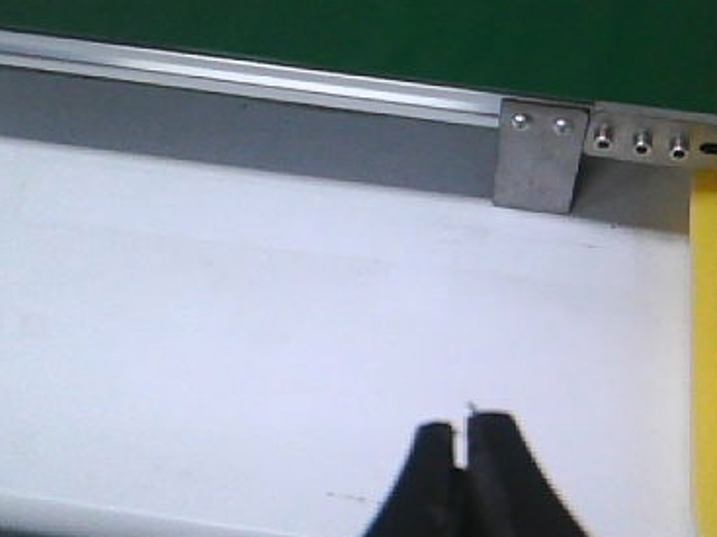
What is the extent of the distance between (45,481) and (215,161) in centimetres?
14.9

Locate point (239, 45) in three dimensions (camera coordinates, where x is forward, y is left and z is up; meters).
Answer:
(0.369, 0.045, 0.084)

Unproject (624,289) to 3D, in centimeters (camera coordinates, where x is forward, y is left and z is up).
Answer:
(38.3, -10.8, -0.9)

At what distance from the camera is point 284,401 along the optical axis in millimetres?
368

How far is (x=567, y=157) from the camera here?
368 mm

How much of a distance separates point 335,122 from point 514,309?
0.123 m

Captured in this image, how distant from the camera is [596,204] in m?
0.405

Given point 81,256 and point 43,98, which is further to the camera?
point 43,98

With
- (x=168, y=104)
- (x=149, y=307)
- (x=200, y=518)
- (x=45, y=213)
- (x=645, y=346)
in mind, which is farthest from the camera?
(x=168, y=104)

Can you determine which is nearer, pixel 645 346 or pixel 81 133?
pixel 645 346

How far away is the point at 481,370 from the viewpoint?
36.9 centimetres

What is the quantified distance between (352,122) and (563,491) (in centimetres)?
19.0

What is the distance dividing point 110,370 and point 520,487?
1.005 feet

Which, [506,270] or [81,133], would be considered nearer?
[506,270]

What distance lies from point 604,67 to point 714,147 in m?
0.051

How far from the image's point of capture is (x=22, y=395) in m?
0.376

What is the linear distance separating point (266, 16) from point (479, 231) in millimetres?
122

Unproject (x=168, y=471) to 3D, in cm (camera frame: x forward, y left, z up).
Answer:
(35.6, 6.7, -7.2)

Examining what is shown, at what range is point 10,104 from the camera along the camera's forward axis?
1.484ft

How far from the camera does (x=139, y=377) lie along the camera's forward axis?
37.7cm

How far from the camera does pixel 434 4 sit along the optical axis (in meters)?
0.375

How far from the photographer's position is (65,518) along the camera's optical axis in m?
0.351

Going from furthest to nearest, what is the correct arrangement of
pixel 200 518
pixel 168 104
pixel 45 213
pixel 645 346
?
1. pixel 168 104
2. pixel 45 213
3. pixel 645 346
4. pixel 200 518
